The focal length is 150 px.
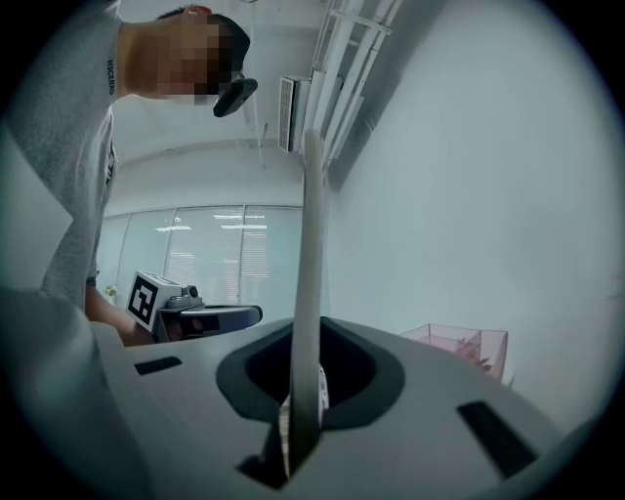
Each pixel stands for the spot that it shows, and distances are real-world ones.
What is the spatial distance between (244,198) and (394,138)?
1736mm

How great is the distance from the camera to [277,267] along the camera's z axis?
165.2 centimetres

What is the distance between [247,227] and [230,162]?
1.09 m

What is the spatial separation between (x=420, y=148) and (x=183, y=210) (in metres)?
2.53

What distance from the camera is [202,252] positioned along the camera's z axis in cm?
151.7

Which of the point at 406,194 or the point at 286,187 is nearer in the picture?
the point at 406,194

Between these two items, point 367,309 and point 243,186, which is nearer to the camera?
point 367,309

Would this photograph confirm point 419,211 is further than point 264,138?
No

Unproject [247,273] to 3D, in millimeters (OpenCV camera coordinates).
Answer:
(-730, 305, 1568)

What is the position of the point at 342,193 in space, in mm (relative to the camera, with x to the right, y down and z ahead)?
(392, -700, 1867)

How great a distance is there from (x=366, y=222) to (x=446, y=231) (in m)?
0.76

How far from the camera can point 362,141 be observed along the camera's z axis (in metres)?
1.31

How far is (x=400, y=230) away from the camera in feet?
2.91

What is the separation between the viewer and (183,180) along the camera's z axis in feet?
5.41

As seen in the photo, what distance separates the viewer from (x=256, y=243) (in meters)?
1.67

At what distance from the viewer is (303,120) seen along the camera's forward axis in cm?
121.9

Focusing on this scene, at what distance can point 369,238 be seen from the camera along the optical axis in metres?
1.25
